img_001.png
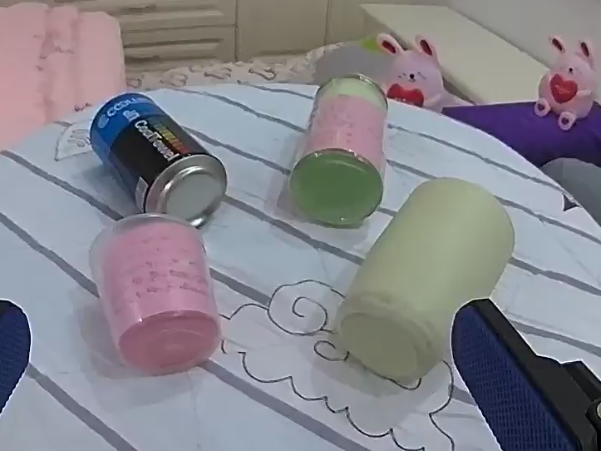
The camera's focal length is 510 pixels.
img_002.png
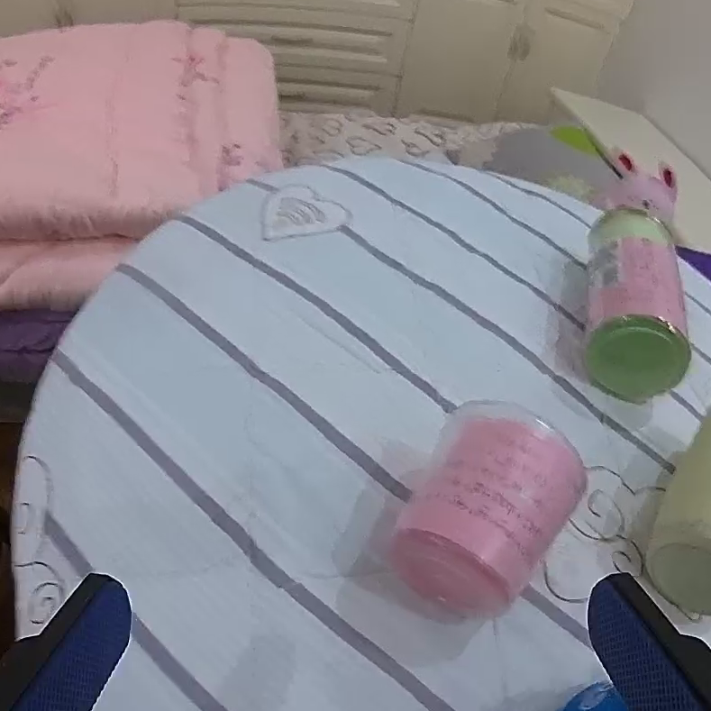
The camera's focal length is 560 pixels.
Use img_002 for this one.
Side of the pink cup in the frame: right.
